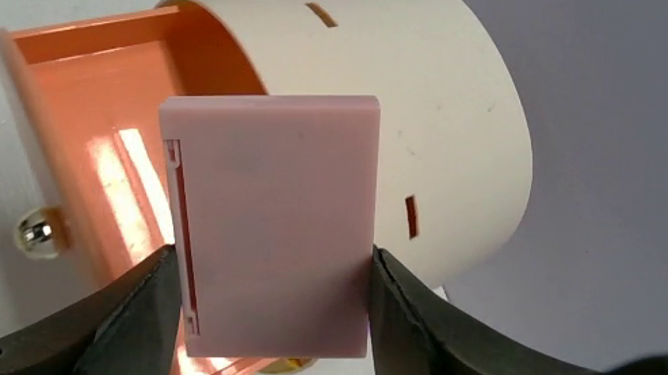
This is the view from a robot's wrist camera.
**Question:** I need the width of the pink square compact near (273,173). [cm] Return JSON.
**Answer:** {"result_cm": 5.0}

